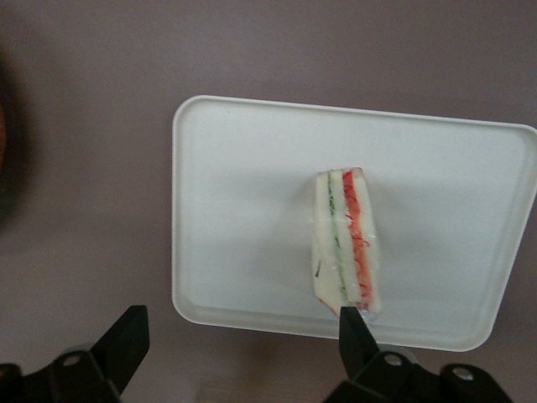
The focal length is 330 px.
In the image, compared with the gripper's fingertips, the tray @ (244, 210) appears higher.
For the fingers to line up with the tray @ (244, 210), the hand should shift 0.6 inches left.
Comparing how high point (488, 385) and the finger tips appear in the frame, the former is lower.
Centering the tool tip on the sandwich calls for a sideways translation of 3.1 inches right.
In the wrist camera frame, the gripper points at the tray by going up.
